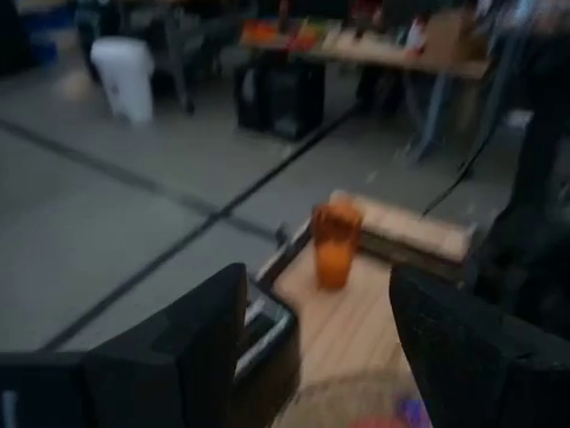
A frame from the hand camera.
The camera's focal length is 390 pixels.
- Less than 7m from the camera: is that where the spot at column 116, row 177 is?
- yes
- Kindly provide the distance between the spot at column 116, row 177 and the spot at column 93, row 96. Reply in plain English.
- The distance of the spot at column 116, row 177 from the spot at column 93, row 96 is about 1.85m.
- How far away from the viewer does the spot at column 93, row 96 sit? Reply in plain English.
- The depth of the spot at column 93, row 96 is 4.07m.
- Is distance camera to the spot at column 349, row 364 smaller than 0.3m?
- no
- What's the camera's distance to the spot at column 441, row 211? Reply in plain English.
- The image puts the spot at column 441, row 211 at a depth of 2.41m.
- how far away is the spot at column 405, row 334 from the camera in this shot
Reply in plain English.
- From the lens, the spot at column 405, row 334 is about 0.10m away.
